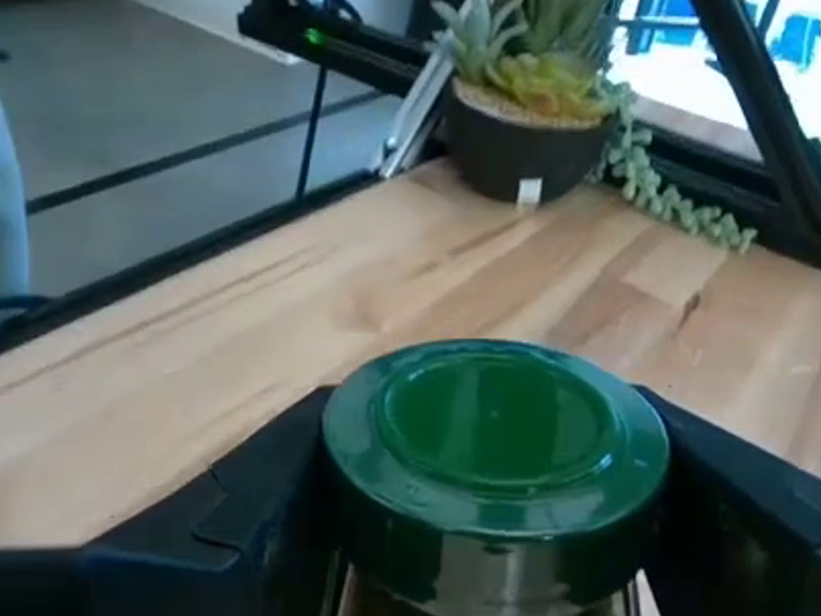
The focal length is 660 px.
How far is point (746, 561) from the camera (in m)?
0.067
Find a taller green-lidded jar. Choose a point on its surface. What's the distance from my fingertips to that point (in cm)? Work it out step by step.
Where the fingertips would meet: at (483, 412), depth ≈ 10.9 cm
Taller green-lidded jar: at (500, 447), depth ≈ 8.7 cm
Forward = object depth − fingertip depth = 8.7 − 10.9 = -2.2 cm
Right of the fingertips ≈ 0.0 cm
Down from the fingertips ≈ 0.1 cm
Total distance = √(forward² + right² + down²) = √((-2.2)² + 0.0² + 0.1²) = 2.2 cm
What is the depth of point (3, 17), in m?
2.580
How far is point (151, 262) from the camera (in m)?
0.319
